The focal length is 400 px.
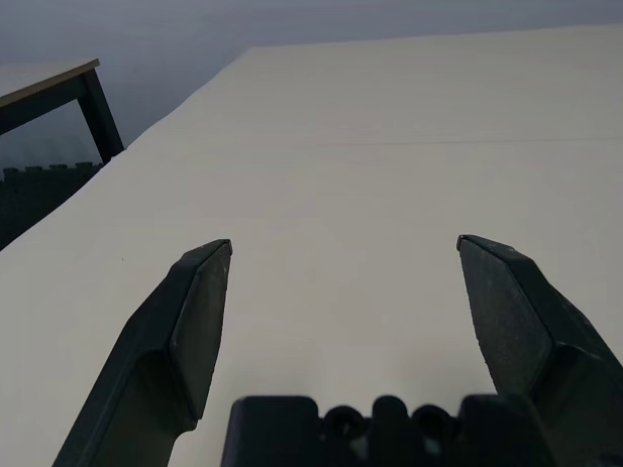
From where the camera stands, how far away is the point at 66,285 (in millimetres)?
262

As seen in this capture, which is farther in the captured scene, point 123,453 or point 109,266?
point 109,266

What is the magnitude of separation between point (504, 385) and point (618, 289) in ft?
0.577

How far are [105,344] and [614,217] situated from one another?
33.6 cm

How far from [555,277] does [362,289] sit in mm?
113

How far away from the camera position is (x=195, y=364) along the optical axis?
9.1 cm

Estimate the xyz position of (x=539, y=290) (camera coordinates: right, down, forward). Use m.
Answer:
(0.052, 0.013, 0.089)

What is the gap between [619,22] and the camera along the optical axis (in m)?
0.689

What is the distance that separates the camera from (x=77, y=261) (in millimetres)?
282

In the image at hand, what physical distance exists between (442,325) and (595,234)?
13.9 cm

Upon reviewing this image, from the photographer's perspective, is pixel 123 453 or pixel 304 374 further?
pixel 304 374

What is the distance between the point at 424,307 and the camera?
0.218 meters

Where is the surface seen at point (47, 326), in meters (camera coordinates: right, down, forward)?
(-0.154, 0.054, 0.232)

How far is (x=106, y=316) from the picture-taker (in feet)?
0.766

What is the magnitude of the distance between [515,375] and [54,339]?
0.235 m

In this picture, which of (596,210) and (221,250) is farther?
(596,210)

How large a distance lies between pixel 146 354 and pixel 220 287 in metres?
0.040

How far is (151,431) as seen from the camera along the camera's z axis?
0.259ft

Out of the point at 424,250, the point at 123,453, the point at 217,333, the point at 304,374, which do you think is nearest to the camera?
the point at 123,453

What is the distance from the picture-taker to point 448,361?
0.187 m

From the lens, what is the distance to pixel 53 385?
19.6cm

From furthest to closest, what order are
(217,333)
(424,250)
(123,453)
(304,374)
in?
1. (424,250)
2. (304,374)
3. (217,333)
4. (123,453)

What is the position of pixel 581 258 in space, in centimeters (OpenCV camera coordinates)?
(16.6, 1.6, 24.1)
